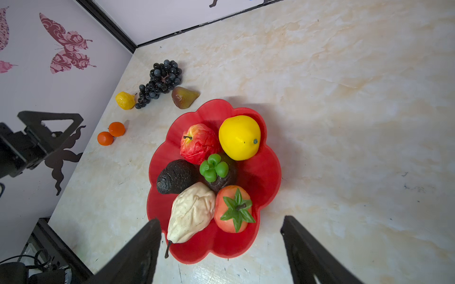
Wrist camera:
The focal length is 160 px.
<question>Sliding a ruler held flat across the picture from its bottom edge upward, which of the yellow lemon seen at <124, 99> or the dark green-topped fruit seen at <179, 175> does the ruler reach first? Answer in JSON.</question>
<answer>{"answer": "the dark green-topped fruit"}</answer>
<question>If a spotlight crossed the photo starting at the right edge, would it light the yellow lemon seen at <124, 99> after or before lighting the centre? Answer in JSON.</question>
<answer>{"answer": "after"}</answer>
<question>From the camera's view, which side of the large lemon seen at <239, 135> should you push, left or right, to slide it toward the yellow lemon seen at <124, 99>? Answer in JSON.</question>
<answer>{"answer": "right"}</answer>
